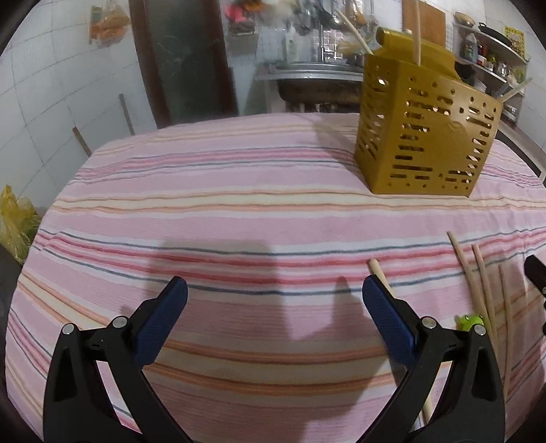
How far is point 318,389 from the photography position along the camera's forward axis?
89 millimetres

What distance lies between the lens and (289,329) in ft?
0.382

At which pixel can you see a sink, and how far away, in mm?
[308,74], 712 mm

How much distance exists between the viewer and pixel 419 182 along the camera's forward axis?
0.179 meters

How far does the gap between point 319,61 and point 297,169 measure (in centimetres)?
126.1

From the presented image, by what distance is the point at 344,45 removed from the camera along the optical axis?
943 millimetres

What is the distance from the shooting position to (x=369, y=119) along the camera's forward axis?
17.9 centimetres

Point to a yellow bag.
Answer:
[14, 223]

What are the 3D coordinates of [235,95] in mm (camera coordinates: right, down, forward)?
(-259, -867, 1272)

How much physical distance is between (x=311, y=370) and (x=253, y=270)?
7.8cm

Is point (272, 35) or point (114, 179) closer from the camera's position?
point (114, 179)

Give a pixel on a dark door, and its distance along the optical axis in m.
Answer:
(184,57), 1.024 m

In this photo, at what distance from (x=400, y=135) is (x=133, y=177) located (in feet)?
0.999

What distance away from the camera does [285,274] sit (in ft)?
0.463

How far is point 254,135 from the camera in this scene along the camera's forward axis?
0.907 feet

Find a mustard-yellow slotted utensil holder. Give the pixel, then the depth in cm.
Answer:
[426,130], 13.8 cm

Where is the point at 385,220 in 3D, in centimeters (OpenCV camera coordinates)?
(9.6, 0.0, 16.6)

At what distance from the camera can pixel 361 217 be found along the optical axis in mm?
170

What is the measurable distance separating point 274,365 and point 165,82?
1673 mm

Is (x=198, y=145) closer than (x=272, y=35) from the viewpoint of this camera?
Yes

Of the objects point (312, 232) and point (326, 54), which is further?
point (326, 54)
